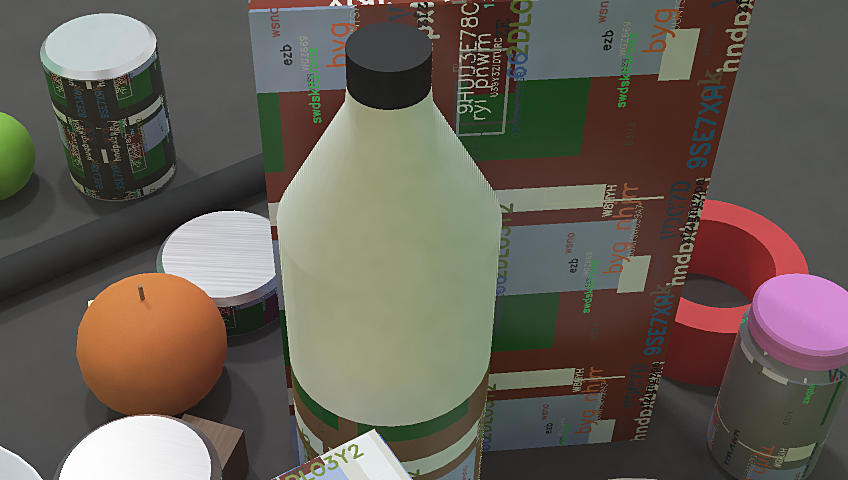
I need to know: is the bottle located at x=391, y=269 over 880 mm from the camera? Answer yes or no.
No.
I need to know: is the jar located at x=782, y=380 over 1000 mm from the camera? Answer yes or no.
No.
I need to know: is the point at x=238, y=457 over 400 mm from the camera? Answer yes or no.
Yes.
I need to know: is the can located at x=227, y=266 over 1000 mm from the camera? Answer yes or no.
No.
I need to know: is the point at x=210, y=363 over 490 mm from the camera? Answer yes or no.
Yes.
I need to know: is the point at x=757, y=436 over 800 mm from the camera? Answer yes or no.
No.
How far do you reckon the can located at x=227, y=266 is from the jar located at x=782, y=380, in mm?
331
